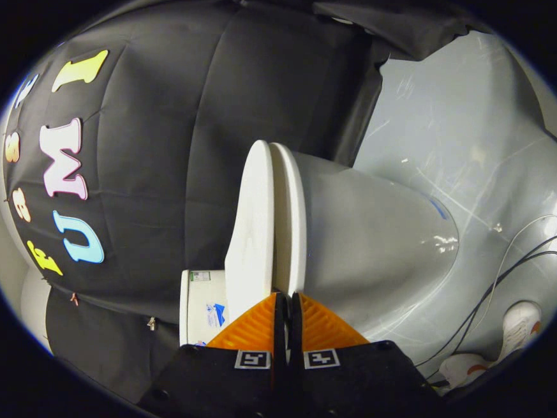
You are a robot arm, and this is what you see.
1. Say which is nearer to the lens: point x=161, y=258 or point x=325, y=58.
point x=325, y=58
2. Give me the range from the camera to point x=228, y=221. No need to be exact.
0.79 m
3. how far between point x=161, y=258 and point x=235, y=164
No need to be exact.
0.60 m
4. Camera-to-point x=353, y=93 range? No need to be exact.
0.60 m
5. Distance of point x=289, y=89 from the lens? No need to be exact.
0.56 m
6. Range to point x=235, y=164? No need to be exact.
0.68 m
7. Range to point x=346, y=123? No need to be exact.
0.64 m
